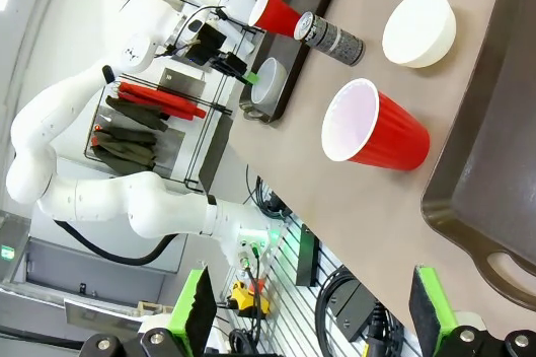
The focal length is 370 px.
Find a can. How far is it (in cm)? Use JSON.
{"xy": [314, 30], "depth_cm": 56.0}
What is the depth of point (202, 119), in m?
4.078
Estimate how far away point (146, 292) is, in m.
4.377
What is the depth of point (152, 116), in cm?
383.4
